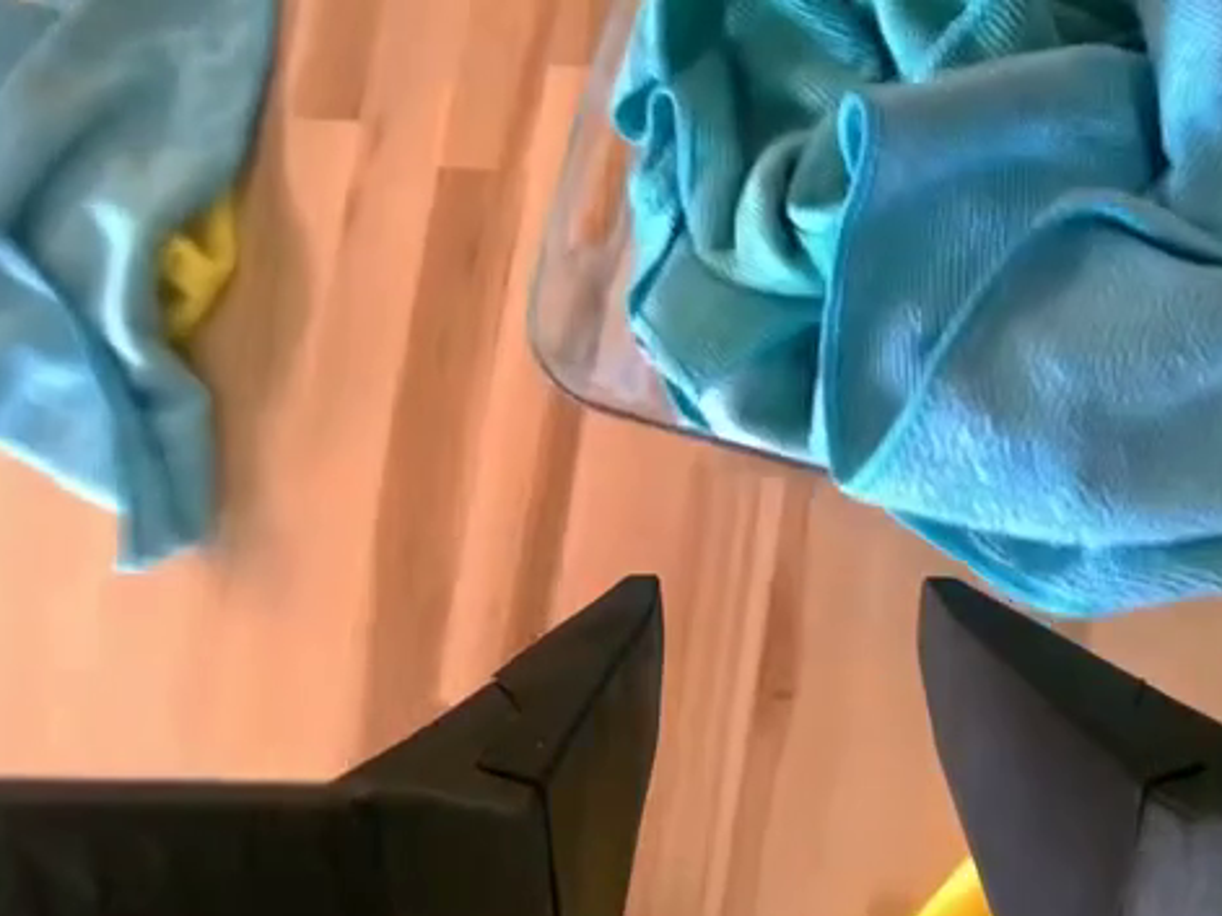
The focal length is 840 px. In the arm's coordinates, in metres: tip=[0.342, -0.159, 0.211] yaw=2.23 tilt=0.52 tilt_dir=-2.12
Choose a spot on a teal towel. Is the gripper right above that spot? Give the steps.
Teal towel: pixel (1039, 224)
Spot straight below the gripper: (867, 599)
Error right in the image ≈ 0.045 m
Error up in the image ≈ 0.086 m
Image right, in the arm's axes = (cos(yaw), sin(yaw)) = (cos(2.23), sin(2.23)) = (-0.612, 0.790)
Image up, in the arm's axes = (-sin(yaw), cos(yaw)) = (-0.790, -0.612)
Move = error right * image right + error up * image up = 0.045 * (-0.612, 0.790) + 0.086 * (-0.790, -0.612) = (-0.095, -0.017) m
Goal = tip + move = (0.342, -0.159) + (-0.095, -0.017) = (0.247, -0.176) m
Length of the move = sqrt((-0.095)^2 + (-0.017)^2) = 0.097 m
Lined up (within 0.02 m)? 0.097 >= 0.02, so no
